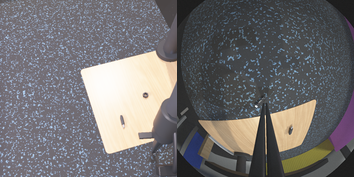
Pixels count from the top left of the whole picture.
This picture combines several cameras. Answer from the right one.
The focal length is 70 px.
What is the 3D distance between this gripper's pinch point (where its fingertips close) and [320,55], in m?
0.154

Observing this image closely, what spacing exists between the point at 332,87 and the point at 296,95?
0.474ft

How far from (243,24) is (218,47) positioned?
59 mm

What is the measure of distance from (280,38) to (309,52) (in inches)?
2.36

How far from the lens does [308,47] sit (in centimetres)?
9.0

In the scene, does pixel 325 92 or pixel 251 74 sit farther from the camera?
pixel 325 92

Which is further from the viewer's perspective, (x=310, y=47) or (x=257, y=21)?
(x=310, y=47)

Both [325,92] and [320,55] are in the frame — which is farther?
[325,92]

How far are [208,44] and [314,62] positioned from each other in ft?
0.684

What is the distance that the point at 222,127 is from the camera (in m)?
0.135

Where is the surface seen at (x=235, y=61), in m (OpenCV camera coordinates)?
(-0.047, -0.042, 0.091)

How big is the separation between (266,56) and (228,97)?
9.7 centimetres

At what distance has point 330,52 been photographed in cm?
9.3

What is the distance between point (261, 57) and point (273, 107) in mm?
91

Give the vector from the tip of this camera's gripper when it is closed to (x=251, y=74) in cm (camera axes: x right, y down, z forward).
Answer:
(-2.1, -4.8, -1.0)

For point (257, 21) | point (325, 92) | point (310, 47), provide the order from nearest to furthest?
point (257, 21) < point (310, 47) < point (325, 92)

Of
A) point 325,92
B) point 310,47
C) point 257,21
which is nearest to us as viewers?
point 257,21

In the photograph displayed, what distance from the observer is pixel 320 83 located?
0.117 m

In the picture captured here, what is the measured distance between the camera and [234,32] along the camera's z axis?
0.073 metres

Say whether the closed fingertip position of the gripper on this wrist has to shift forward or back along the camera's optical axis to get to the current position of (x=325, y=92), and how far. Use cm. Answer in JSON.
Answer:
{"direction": "forward", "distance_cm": 1.8}

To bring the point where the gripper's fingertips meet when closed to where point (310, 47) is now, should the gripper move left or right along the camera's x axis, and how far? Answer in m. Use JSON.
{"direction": "right", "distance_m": 0.088}

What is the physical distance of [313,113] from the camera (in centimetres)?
14.6

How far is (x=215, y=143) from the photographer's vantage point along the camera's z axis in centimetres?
128.3

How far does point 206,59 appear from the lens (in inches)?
3.20

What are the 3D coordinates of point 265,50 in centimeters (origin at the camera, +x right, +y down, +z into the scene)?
(-0.1, -5.7, 9.0)

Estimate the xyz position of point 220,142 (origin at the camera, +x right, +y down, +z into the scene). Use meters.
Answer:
(-0.191, 0.230, 0.170)

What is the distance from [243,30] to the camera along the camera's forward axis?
7.4 cm
